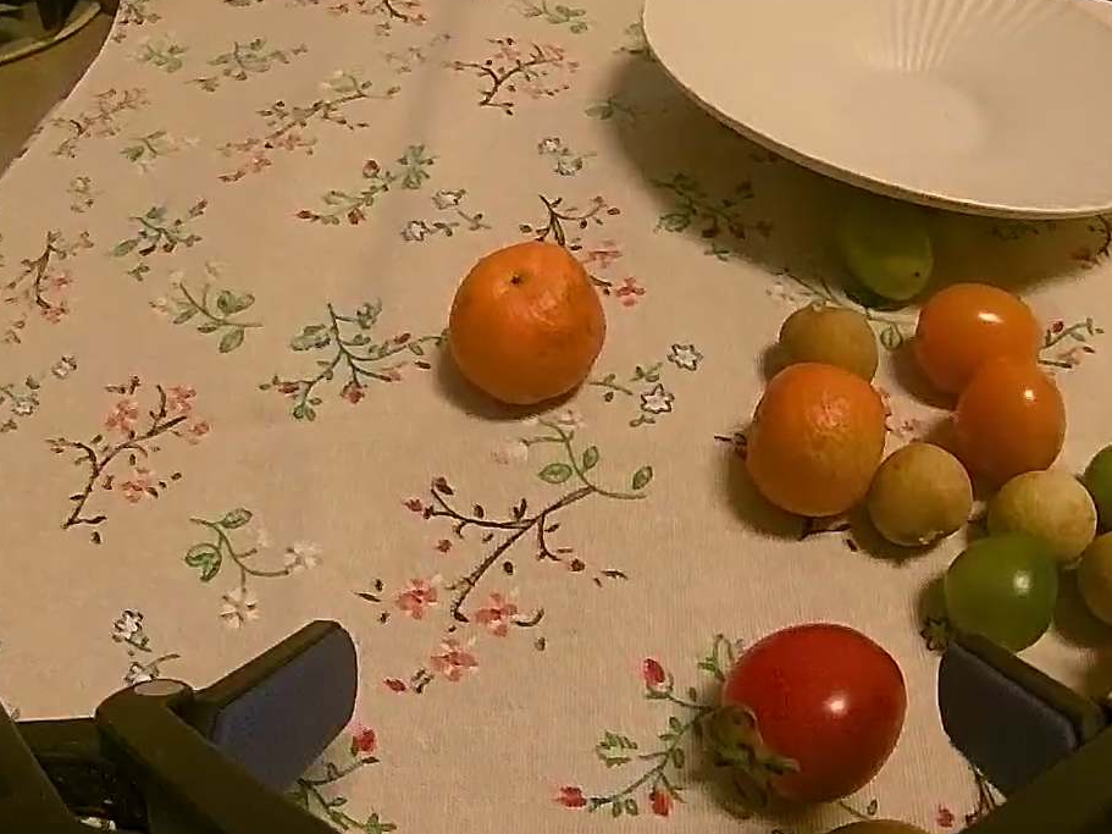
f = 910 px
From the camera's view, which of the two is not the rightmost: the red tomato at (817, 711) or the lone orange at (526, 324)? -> the lone orange
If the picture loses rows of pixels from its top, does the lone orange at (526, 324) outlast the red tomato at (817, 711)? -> no
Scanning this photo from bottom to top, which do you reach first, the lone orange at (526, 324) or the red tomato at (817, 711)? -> the red tomato
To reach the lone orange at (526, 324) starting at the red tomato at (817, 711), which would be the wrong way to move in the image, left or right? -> right
